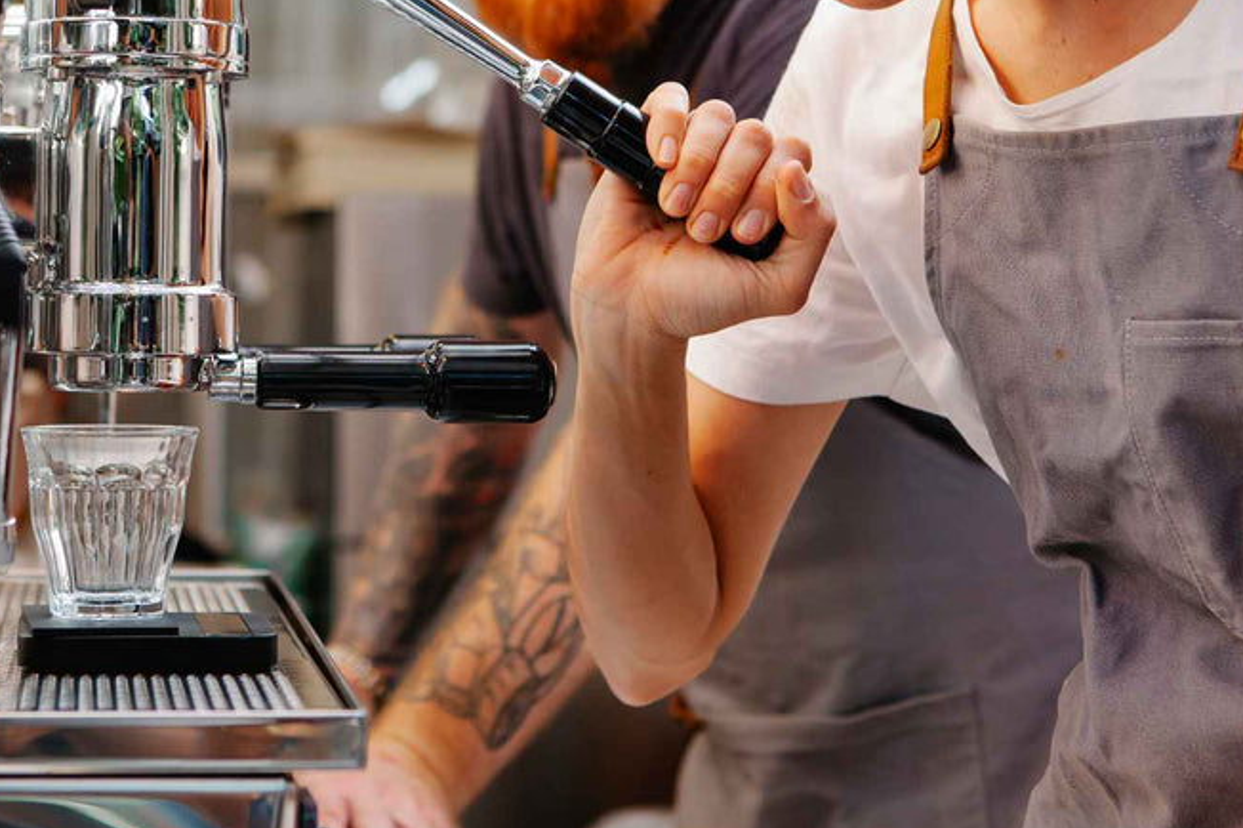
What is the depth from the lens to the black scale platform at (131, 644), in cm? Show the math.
Opposite edges: (18, 639), (277, 649)
Actual size across the line of sight ≈ 8.9 cm
Size in the image = √((277 − 18)² + (649 − 639)²) = 259 px
Focal length ≈ 1870 px
Distance from the camera = focal length × actual size ÷ size in the image = 1870 × 8.9 ÷ 259 = 64.3 cm
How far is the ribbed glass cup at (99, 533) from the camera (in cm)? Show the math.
Opposite edges: (107, 424), (107, 619)
Actual size across the line of sight ≈ 7.3 cm
Size in the image = 619 − 424 = 195 px
Distance from the camera = focal length × actual size ÷ size in the image = 1870 × 7.3 ÷ 195 = 70.0 cm
